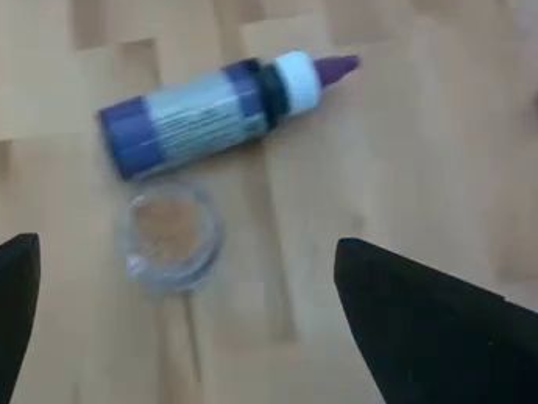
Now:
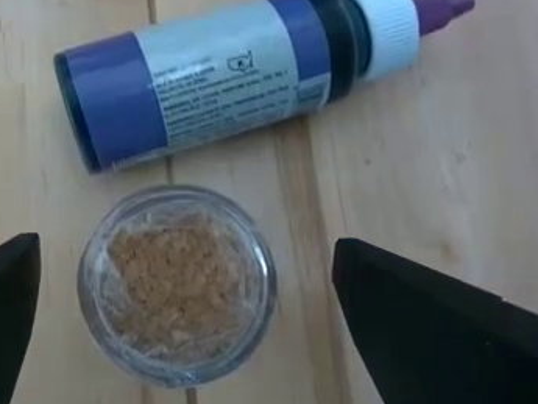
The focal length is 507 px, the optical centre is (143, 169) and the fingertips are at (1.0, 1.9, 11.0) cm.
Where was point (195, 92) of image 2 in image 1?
[180, 129]
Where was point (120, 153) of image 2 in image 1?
[138, 168]
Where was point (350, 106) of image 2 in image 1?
[286, 131]
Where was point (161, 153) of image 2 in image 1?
[165, 166]
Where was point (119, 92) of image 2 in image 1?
[135, 132]
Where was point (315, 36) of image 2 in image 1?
[252, 91]
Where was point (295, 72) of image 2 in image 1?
[240, 113]
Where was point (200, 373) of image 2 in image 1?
[178, 276]
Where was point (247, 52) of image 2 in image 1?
[210, 103]
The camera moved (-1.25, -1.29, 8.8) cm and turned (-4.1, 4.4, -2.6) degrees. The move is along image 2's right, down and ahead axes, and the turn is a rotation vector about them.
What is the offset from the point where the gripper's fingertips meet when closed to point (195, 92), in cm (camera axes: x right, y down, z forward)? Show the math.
Same point in image 1: (180, 129)
Lens distortion: small
With the camera's turn undone = (180, 129) rotated by (4.1, -4.4, 2.6) degrees = (144, 93)
Shift in x = 144 - 195 = -51 px
Pixels from centre = 144 - 143 = 1 px
Depth = (focal length × move right - pixels from centre × move ahead) / shift = (507 × (-1.25) - 1 × 8.8) / (-51) = (-633.75 - 8.8) / (-51) = -642.55 / (-51) = 12.6 cm
Right of the camera = (x - centre x) × depth / focal length = (195 - 143) × 12.6 / 507 = 1.3 cm
Down from the camera = (y - centre y) × depth / focal length = (92 - 169) × 12.6 / 507 = -1.9 cm
From the fingertips = (right, down, depth) - fingertips = (1.3, -1.9, 12.6) - (1.0, 1.9, 11.0) = (0.3, -3.8, 1.6) cm
If I closed now, would that point be between the fingertips? no
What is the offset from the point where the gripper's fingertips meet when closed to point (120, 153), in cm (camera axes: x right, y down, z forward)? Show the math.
Same point in image 1: (138, 168)
Lens distortion: small
With the camera's turn undone = (138, 168) rotated by (4.1, -4.4, 2.6) degrees = (100, 130)
Shift in y = 130 - 153 = -23 px
Pixels from centre = 130 - 169 = -39 px
Depth = (focal length × move down - pixels from centre × move ahead) / shift = (507 × (-1.29) - (-39) × 8.8) / (-23) = (-654.03 - (-343.2)) / (-23) = -310.83 / (-23) = 13.5 cm
Right of the camera = (x - centre x) × depth / focal length = (120 - 143) × 13.5 / 507 = -0.6 cm
Down from the camera = (y - centre y) × depth / focal length = (153 - 169) × 13.5 / 507 = -0.4 cm
From the fingertips = (right, down, depth) - fingertips = (-0.6, -0.4, 13.5) - (1.0, 1.9, 11.0) = (-1.6, -2.3, 2.5) cm
If I closed now, would that point be between the fingertips? no
